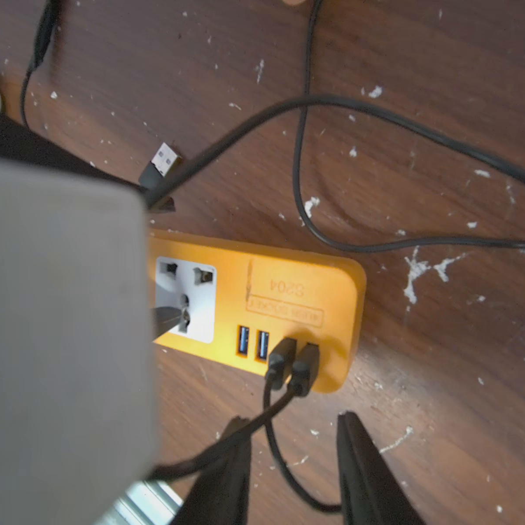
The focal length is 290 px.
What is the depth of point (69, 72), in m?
0.187
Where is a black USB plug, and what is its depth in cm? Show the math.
Location: (304, 369)
Edge pixels: (299, 396), (310, 343)
Span in pixels = √((310 - 299)² + (396 - 343)²) = 54 px
Physical span ≈ 2.0 cm
Depth = focal length × physical span / span in pixels = 290 × 2.0 / 54 = 10.7 cm
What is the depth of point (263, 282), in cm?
12.3
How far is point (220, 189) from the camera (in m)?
0.159
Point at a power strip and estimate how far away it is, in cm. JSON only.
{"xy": [255, 294], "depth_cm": 12.5}
